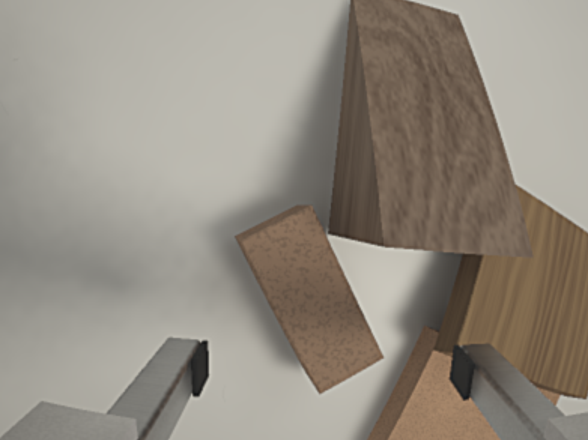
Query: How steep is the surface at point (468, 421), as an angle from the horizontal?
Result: 0°
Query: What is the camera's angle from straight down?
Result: 11°
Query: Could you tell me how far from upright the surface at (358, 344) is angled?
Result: 90°
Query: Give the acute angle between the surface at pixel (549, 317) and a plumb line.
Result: 77°
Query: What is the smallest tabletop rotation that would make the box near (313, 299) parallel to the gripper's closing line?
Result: 62°
